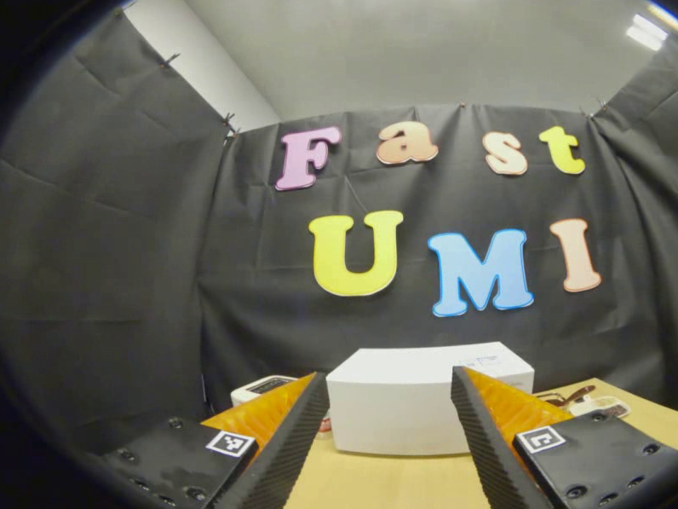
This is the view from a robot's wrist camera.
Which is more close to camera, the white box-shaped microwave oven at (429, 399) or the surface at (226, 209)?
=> The white box-shaped microwave oven at (429, 399) is in front.
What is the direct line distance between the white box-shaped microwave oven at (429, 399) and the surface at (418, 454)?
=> Just about 19.5 centimetres.
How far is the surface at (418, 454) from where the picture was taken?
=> About 45.1 centimetres.
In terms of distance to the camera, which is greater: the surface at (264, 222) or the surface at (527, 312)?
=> The surface at (264, 222), I'd say.
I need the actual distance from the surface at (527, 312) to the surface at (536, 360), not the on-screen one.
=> I'd say 20.3 centimetres.
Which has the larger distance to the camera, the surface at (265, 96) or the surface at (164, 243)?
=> The surface at (265, 96) is more distant.
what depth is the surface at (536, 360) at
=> Approximately 68.9 centimetres.
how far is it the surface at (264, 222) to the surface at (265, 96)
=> Roughly 240.9 centimetres in a straight line.
